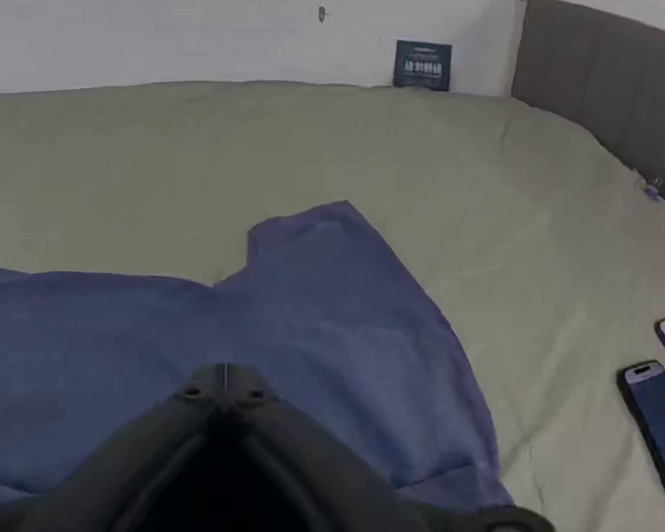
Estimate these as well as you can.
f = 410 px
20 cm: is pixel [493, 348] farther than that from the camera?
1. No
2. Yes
2.
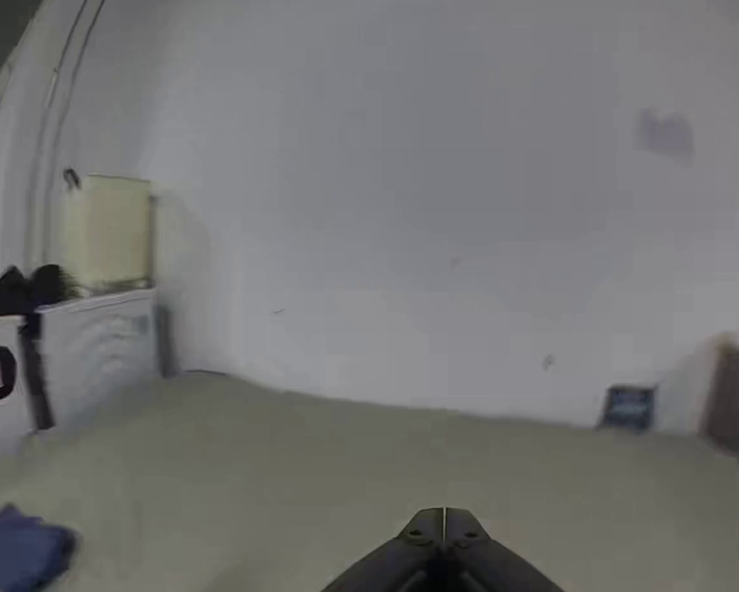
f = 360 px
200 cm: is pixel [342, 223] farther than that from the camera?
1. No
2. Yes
1.
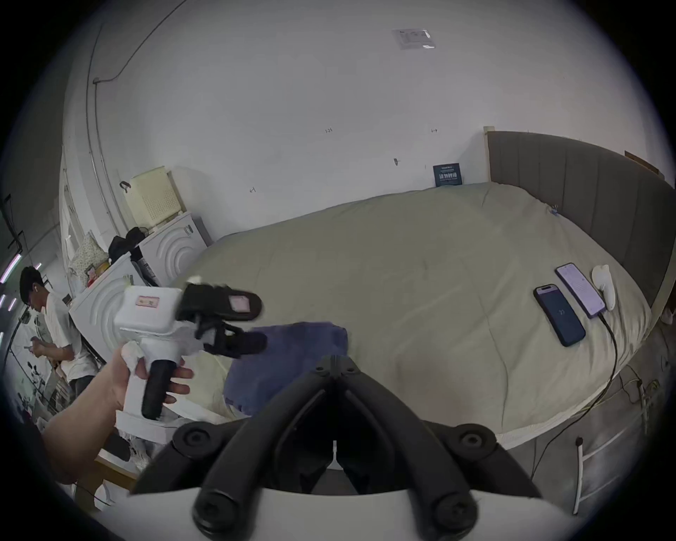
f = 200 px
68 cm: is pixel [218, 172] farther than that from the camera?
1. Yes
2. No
1.
